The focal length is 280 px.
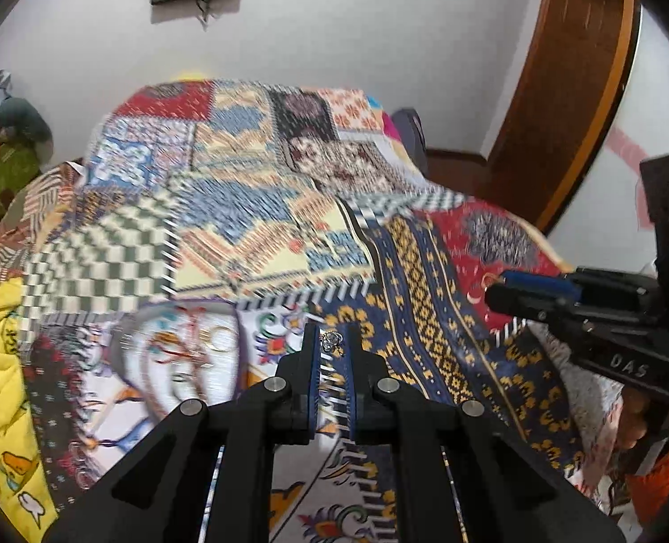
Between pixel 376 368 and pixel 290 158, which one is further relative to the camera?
pixel 290 158

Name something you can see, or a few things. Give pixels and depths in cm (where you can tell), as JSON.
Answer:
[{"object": "yellow cloth", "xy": [2, 359]}, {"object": "patchwork bedspread", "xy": [252, 207], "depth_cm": 24.6}, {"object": "small silver jewel", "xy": [332, 340], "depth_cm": 20.6}, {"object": "gold hoop", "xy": [218, 338]}]

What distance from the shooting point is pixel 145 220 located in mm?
208

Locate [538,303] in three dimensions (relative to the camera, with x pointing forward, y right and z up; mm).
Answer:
(116, 109, -18)

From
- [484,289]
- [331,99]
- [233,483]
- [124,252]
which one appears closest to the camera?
[233,483]

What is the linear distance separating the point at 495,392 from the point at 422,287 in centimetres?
11.9

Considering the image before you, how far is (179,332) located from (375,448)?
6.01 inches

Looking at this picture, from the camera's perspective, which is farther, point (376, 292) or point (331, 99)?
point (331, 99)

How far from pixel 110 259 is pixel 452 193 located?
18.73 inches

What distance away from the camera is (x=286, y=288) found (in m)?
0.210

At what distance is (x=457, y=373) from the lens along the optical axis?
0.207 metres

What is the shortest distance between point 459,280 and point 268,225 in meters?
0.195

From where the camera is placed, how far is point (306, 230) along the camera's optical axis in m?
0.246

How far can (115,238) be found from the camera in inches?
7.45

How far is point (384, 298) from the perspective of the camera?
0.756 feet

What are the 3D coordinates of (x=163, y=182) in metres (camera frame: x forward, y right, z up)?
(0.385, -0.293, 0.150)

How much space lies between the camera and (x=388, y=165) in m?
0.544

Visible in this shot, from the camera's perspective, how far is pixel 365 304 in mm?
220
